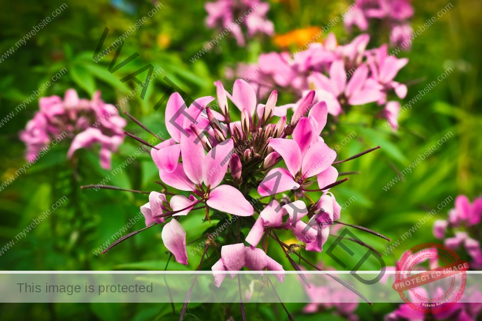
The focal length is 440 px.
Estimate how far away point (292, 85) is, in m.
0.439
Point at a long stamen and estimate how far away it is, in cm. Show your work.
Location: (114, 188)
Endpoints: (80, 186), (150, 192)
Size in the image = sqrt((150 - 80)^2 + (192 - 186)^2) = 70 px
Real size: about 3.9 cm
Distance = focal length * real size / size in the image = 440 * 3.9 / 70 = 24.5 cm
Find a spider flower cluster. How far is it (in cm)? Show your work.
Location: (245, 173)
Endpoints: (152, 159), (334, 184)
Size in the image = sqrt((334 - 152)^2 + (184 - 159)^2) = 184 px
Real size: about 10.3 cm
Distance = focal length * real size / size in the image = 440 * 10.3 / 184 = 24.6 cm
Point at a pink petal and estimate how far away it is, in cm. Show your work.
Location: (192, 156)
Endpoints: (188, 129), (197, 184)
Size in the image = sqrt((197 - 188)^2 + (184 - 129)^2) = 56 px
Real size: about 3.1 cm
Distance = focal length * real size / size in the image = 440 * 3.1 / 56 = 24.4 cm
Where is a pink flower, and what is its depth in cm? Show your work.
Location: (75, 125)
Endpoints: (27, 124), (124, 126)
Size in the image = sqrt((124 - 27)^2 + (126 - 124)^2) = 97 px
Real size: about 9.5 cm
Distance = focal length * real size / size in the image = 440 * 9.5 / 97 = 43.1 cm
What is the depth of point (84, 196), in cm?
44.2
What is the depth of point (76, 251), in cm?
45.3
